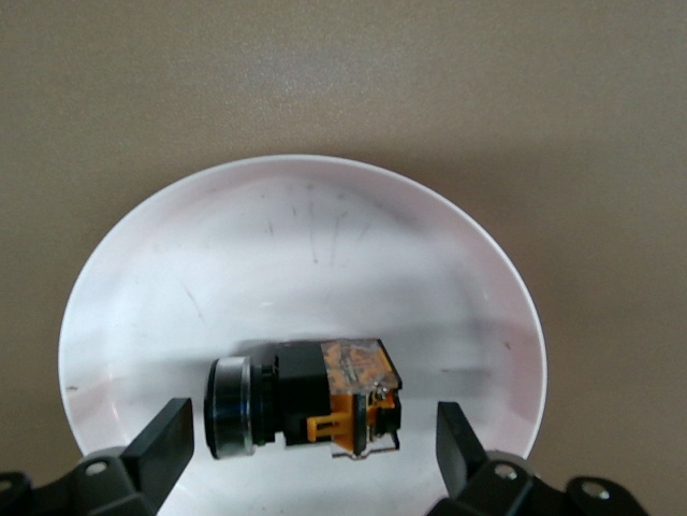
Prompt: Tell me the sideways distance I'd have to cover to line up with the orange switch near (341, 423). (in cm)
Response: 0.9 centimetres right

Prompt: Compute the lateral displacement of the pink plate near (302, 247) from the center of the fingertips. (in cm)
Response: 0.6 centimetres left

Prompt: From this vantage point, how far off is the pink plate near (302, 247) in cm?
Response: 15.9 centimetres

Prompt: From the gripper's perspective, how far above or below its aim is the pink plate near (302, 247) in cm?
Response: 6.5 centimetres up

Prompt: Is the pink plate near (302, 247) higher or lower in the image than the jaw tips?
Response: higher

